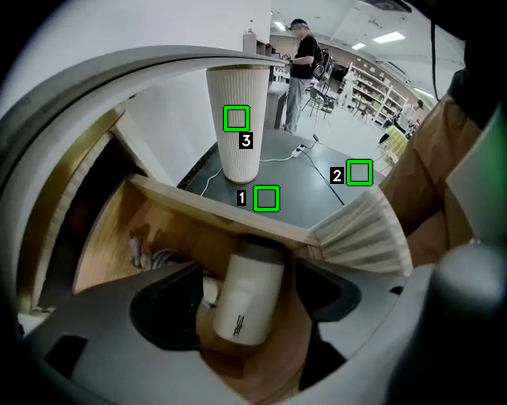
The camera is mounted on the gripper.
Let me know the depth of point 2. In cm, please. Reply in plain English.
About 99.4 centimetres from the camera.
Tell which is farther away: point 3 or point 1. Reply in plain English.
I'd go with point 1.
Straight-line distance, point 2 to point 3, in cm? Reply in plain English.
~130.0 centimetres
